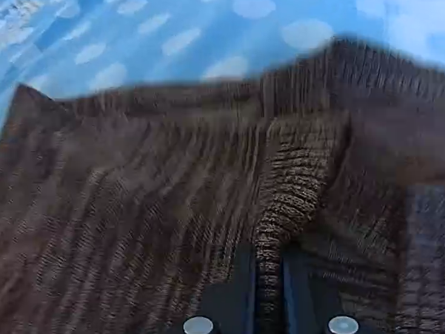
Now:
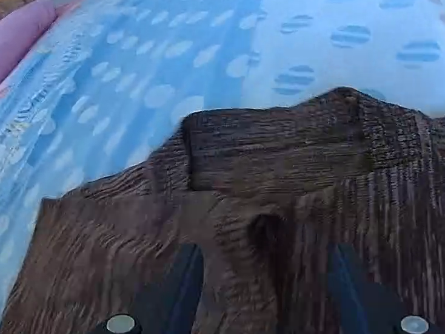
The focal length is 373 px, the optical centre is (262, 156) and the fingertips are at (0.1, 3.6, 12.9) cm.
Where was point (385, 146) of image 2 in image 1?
out of view
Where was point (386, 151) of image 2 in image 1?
out of view
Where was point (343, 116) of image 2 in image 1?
out of view
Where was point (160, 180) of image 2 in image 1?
[281, 107]
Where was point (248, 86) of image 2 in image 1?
[393, 30]
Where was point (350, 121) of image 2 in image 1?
out of view
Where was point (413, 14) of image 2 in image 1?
out of view
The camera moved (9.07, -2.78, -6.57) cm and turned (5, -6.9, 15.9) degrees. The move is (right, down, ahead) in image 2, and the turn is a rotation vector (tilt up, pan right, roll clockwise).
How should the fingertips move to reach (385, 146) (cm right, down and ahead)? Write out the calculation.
Match in image 1: out of view, so can't triangulate
Depth by eye ~ 17.4 cm
Right of the camera ~ 6.0 cm
Down from the camera ~ -0.5 cm
From the fingertips = (right, down, depth) - fingertips = (6.0, -0.5, 17.4) - (0.1, 3.6, 12.9) = (5.9, -4.1, 4.5) cm
Would closing now pinch that exact spot? no
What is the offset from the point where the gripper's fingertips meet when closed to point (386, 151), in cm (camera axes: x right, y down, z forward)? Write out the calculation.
Match in image 1: out of view, so can't triangulate
Depth by eye ~ 17.2 cm
Right of the camera ~ 5.9 cm
Down from the camera ~ -0.2 cm
From the fingertips = (right, down, depth) - fingertips = (5.9, -0.2, 17.2) - (0.1, 3.6, 12.9) = (5.8, -3.8, 4.3) cm
Would closing now pinch that exact spot? no
